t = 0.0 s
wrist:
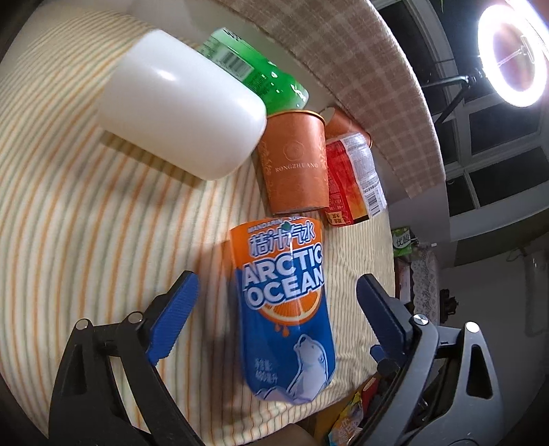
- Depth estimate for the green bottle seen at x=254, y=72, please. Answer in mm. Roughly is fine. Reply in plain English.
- 157 millimetres, roughly.
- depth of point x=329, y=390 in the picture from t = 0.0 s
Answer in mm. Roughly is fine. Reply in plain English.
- Approximately 189 millimetres.
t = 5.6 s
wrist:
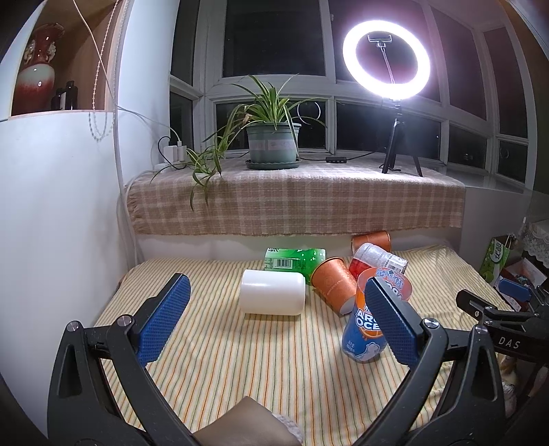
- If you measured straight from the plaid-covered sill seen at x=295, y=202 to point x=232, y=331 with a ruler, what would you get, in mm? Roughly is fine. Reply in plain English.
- About 284 millimetres.
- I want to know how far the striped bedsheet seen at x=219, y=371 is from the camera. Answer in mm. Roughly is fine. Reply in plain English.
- It's about 219 millimetres away.
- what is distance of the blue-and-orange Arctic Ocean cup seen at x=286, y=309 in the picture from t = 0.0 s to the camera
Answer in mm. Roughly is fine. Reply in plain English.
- Somewhere near 111 millimetres.
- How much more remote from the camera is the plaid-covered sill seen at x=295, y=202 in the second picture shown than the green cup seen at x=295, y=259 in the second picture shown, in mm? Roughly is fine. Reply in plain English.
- The plaid-covered sill seen at x=295, y=202 in the second picture shown is farther by 60 millimetres.
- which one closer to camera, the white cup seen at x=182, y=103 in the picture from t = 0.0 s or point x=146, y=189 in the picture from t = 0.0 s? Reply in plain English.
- The white cup seen at x=182, y=103 in the picture from t = 0.0 s, by the look of it.
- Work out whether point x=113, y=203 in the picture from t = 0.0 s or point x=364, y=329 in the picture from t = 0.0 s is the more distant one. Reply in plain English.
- The more distant is point x=364, y=329 in the picture from t = 0.0 s.
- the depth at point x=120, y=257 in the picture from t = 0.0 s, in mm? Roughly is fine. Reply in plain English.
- The depth is 101 millimetres.
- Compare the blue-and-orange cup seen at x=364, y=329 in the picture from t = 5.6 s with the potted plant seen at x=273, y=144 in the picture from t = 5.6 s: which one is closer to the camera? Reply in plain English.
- The blue-and-orange cup, it seems.
